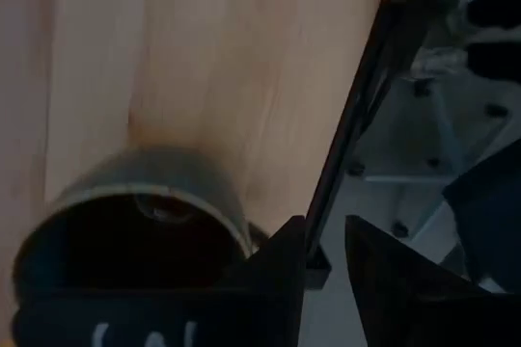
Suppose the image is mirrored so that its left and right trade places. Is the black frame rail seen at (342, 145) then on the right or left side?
left
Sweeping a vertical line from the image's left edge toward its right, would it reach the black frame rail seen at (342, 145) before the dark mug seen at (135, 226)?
no
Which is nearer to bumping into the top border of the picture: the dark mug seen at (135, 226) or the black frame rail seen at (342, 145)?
the black frame rail
